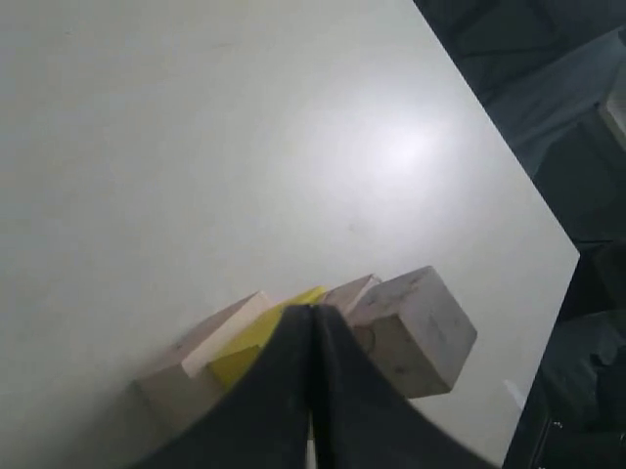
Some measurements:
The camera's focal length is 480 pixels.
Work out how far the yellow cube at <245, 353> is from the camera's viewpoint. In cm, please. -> about 26.7 cm
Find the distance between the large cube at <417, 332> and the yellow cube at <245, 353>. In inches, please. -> about 4.3 in
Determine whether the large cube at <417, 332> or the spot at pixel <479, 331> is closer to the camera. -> the large cube at <417, 332>
